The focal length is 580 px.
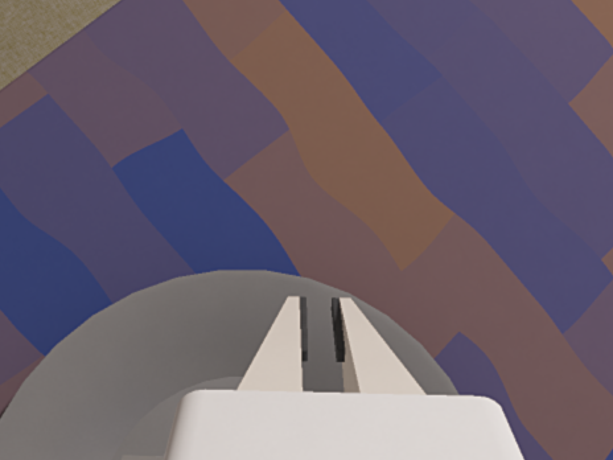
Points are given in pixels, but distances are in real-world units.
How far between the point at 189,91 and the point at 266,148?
0.041 metres

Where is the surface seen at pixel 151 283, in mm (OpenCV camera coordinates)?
(-65, 22, 239)

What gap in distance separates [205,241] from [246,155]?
4.1 centimetres

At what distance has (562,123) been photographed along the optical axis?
26.5 centimetres

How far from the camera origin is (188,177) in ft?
0.803

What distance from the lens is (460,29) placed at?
0.265 m

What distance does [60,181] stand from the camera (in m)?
0.239

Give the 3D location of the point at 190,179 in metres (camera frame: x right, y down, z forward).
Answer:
(-0.049, -0.022, 0.245)

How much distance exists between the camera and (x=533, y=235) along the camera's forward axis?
10.17 inches

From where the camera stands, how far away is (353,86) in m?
0.256

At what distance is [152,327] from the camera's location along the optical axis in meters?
0.224

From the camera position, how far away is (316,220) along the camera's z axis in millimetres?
249

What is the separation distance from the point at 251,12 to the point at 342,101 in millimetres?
56
